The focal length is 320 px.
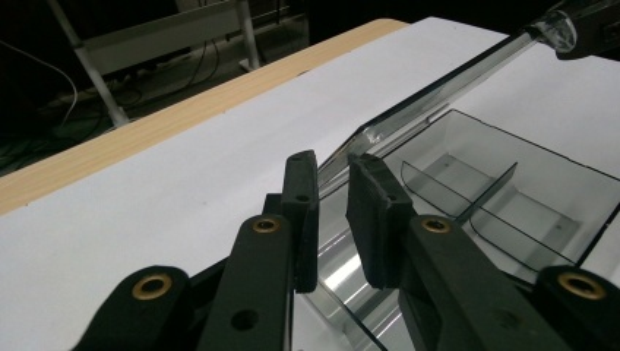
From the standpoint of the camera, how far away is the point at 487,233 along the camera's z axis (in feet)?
0.738

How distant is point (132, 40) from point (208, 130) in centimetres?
130.7

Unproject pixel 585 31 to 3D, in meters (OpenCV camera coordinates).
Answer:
(0.145, -0.076, 0.166)

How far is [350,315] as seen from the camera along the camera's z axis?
148mm

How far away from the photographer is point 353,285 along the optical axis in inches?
8.03

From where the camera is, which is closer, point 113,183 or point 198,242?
point 198,242

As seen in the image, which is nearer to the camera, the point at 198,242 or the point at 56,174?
the point at 198,242

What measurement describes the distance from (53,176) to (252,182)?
22.7 centimetres

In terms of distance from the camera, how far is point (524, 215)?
0.233 meters

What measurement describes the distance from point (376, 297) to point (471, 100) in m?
0.255

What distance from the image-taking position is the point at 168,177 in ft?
0.949

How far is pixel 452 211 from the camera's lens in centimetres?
23.3

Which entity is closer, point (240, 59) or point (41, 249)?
point (41, 249)

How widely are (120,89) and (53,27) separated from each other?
0.418 m

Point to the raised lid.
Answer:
[440,95]

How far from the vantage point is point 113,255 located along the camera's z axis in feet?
0.765

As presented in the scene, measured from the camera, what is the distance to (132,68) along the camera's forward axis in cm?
177.5

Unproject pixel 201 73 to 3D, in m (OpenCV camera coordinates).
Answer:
(-0.627, -0.585, 1.814)
